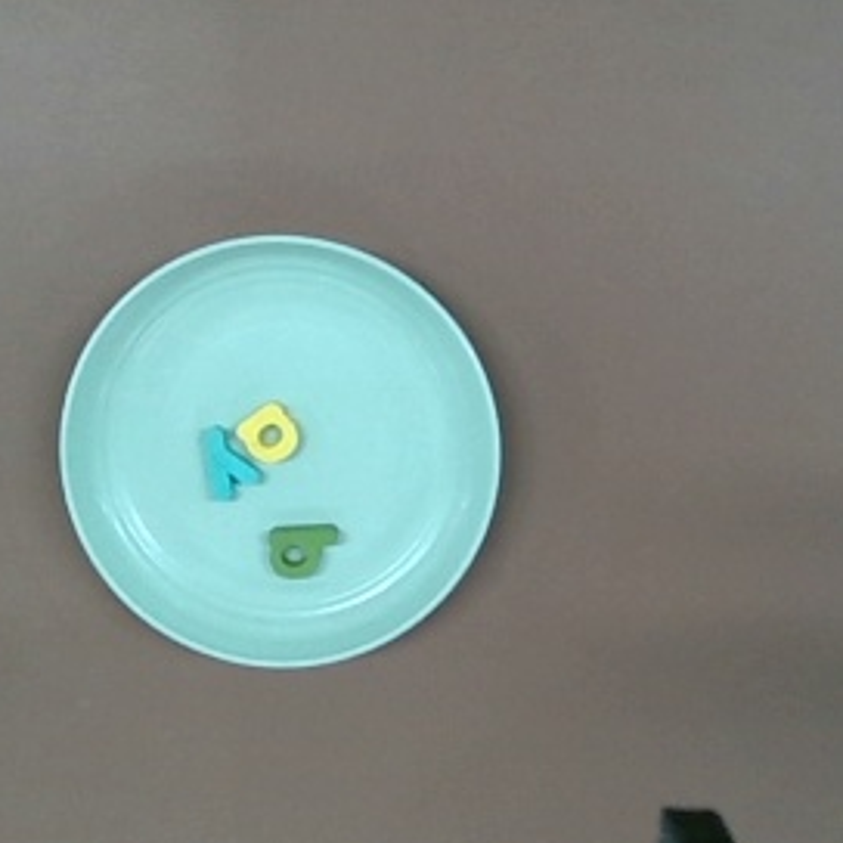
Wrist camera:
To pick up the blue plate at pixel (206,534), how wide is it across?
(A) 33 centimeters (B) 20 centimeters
(B)
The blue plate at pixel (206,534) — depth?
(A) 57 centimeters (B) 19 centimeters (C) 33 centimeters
(A)
